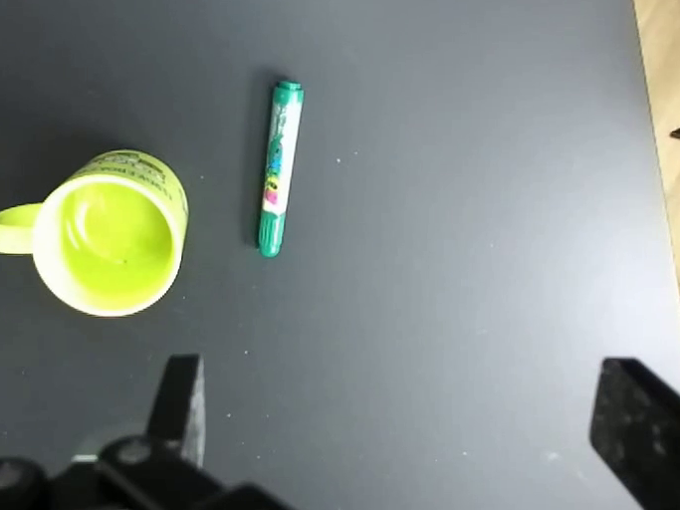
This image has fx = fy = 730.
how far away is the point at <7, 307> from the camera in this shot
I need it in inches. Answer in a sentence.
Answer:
In camera coordinates, the point at <7, 307> has a depth of 20.3in.
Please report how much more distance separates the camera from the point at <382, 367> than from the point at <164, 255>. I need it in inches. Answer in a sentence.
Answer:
Relative to the point at <164, 255>, the point at <382, 367> is further back by 3.3in.
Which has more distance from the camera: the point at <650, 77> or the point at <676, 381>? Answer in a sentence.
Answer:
In this photo, of the point at <676, 381> and the point at <650, 77>, the more distant one is the point at <650, 77>.
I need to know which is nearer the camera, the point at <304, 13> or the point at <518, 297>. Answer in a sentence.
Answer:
Of the point at <518, 297> and the point at <304, 13>, the one nearer the lens is the point at <304, 13>.
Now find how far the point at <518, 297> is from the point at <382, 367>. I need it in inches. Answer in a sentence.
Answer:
As the crow flies, the point at <382, 367> to the point at <518, 297> is 4.5in.
